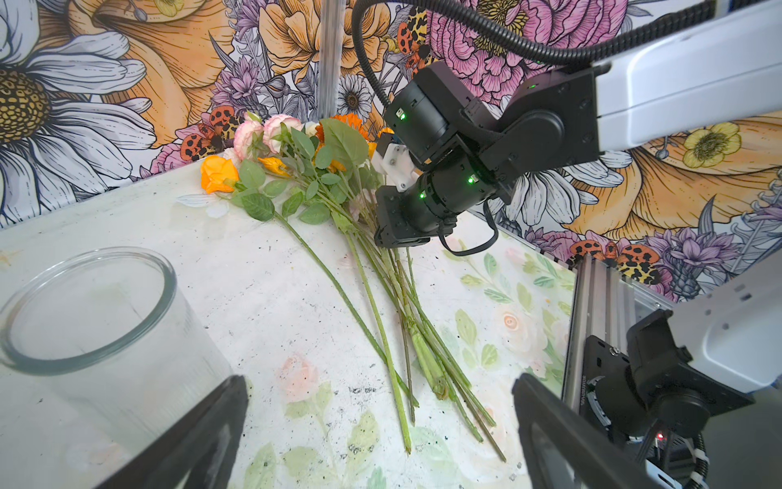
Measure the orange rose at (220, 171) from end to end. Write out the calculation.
Real span: about 5.3 cm
Edges: (220, 157), (220, 190)
Span in the image = 190 - 157 = 33 px
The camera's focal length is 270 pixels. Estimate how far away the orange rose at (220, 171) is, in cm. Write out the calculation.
Distance from the camera = focal length * real span / span in the image = 270 * 5.3 / 33 = 43.4 cm
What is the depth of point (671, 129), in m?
0.174
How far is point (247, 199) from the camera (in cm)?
46.7
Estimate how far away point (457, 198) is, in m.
0.271
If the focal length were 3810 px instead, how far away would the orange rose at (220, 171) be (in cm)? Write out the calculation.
Distance from the camera = focal length * real span / span in the image = 3810 * 5.3 / 33 = 611.9 cm
